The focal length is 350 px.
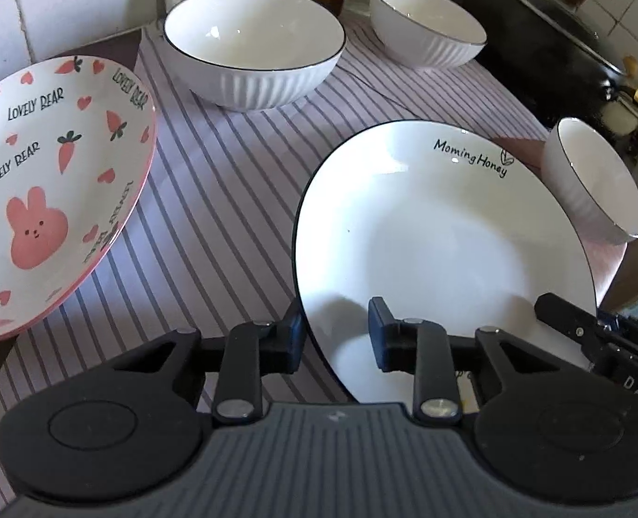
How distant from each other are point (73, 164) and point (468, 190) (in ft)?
0.864

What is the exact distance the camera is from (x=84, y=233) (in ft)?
0.518

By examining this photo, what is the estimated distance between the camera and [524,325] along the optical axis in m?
0.189

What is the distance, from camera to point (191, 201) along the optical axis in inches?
7.46

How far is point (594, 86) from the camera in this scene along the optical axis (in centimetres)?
28.3

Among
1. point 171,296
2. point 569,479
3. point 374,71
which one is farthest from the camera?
point 374,71

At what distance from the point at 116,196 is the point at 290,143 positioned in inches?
4.56

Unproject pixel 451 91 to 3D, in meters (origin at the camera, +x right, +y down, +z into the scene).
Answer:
(0.128, -0.161, 0.294)

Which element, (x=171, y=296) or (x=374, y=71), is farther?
(x=374, y=71)

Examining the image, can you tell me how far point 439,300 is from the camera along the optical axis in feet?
0.617

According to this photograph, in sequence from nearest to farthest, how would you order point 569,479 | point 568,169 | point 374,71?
point 569,479 → point 568,169 → point 374,71

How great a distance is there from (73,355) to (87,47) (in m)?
0.273

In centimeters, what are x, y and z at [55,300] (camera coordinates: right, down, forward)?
(-11.4, 2.1, 11.9)

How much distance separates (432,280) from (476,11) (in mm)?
371

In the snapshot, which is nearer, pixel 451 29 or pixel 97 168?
pixel 97 168

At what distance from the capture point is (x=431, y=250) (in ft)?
0.669

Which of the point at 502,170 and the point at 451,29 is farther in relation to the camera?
the point at 451,29

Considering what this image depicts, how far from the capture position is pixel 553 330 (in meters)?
0.179

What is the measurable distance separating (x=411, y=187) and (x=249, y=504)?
203 millimetres

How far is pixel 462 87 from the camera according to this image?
11.97 inches

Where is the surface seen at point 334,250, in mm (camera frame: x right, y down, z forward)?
(8, -4, 174)

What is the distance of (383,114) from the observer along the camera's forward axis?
0.255 metres

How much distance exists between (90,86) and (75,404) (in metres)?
0.225
